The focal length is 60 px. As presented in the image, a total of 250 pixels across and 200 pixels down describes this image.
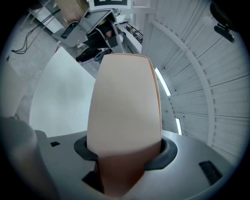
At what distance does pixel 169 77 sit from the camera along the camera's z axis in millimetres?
2039

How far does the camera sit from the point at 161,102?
133.67 inches

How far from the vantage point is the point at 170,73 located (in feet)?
6.160

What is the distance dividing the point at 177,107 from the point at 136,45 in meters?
4.446

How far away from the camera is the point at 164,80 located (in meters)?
1.920

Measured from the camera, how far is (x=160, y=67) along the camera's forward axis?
2.281m

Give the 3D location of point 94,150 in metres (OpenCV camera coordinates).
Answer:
(-0.036, 0.062, 0.052)

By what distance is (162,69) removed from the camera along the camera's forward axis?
220.3cm

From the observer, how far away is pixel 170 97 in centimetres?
238.9

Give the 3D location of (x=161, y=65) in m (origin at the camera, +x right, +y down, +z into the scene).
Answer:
(1.589, -1.495, 2.166)

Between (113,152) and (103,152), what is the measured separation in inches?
0.48

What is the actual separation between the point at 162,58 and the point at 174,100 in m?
1.845

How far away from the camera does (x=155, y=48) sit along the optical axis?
192.2 centimetres

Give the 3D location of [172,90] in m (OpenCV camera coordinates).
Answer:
(2.027, -0.360, 2.126)

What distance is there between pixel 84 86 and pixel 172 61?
2.543 metres

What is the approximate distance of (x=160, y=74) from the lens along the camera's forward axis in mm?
1970
